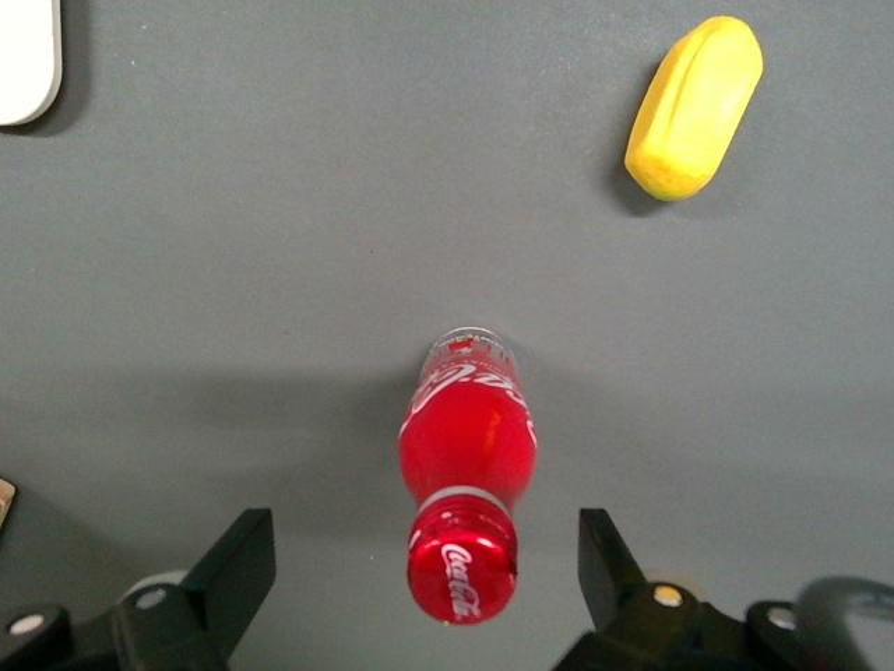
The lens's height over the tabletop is 12 in.
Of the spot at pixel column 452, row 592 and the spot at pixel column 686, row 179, the spot at pixel column 686, row 179 is lower.
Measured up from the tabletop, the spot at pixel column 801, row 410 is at 0 in.
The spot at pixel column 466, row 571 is 7 in above the tabletop.
